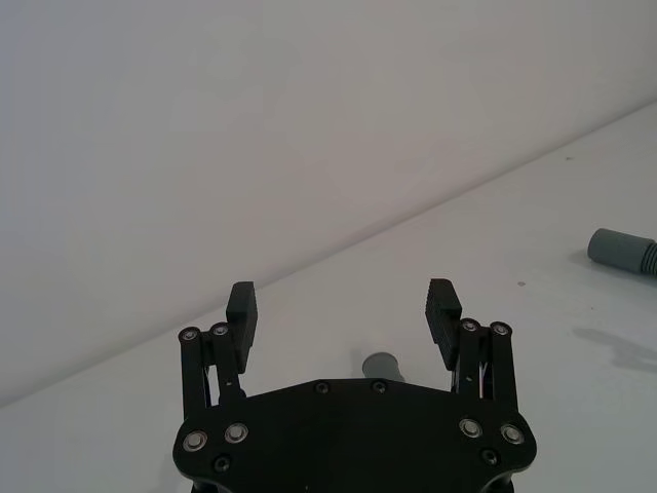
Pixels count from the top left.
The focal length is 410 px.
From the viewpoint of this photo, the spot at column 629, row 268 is 32 centimeters away.
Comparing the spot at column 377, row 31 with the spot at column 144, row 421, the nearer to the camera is the spot at column 144, row 421.
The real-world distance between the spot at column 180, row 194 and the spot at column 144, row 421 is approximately 16 centimeters.
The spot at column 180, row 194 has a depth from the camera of 30 centimeters.
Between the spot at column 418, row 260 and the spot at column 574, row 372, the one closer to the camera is the spot at column 574, row 372.
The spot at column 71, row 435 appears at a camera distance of 26 centimeters.
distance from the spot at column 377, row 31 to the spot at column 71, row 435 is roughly 38 centimeters
